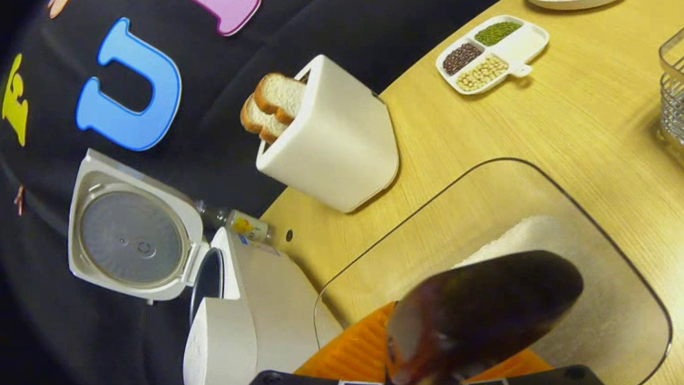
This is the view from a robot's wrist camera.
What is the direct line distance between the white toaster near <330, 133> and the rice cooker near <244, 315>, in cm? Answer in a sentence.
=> distance from the white toaster near <330, 133> to the rice cooker near <244, 315> is roughly 22.6cm
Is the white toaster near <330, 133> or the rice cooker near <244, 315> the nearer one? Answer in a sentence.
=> The nearer to the camera, of the white toaster near <330, 133> and the rice cooker near <244, 315>, is the rice cooker.
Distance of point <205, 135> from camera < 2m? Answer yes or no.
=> Yes.
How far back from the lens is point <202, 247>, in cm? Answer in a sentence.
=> The camera is separated from point <202, 247> by 45.5cm.
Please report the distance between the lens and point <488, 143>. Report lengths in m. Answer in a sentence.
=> Point <488, 143> has a depth from the camera of 0.281m.
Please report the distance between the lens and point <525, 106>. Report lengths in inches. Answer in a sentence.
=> The estimated depth of point <525, 106> from the camera is 10.1in.
